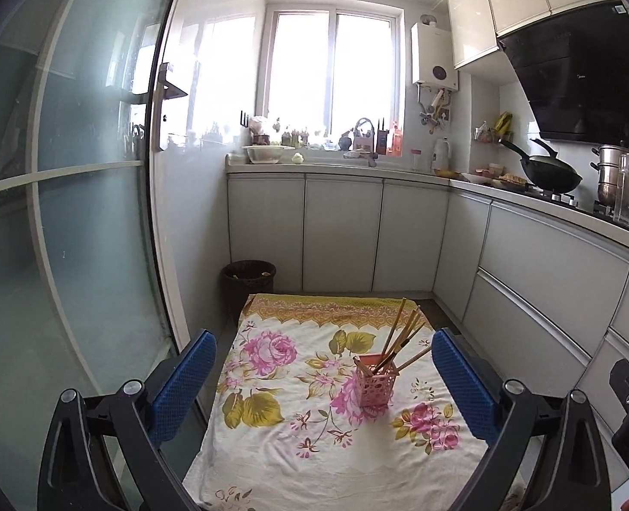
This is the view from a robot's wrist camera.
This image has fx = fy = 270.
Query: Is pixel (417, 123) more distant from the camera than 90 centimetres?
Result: Yep.
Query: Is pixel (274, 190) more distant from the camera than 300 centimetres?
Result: Nope.
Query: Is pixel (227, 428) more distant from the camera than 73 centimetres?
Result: Nope.
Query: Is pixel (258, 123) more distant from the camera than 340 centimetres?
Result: Nope.
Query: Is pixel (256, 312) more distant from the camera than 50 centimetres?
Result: Yep.
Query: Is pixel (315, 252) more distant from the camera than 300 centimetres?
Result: Nope.
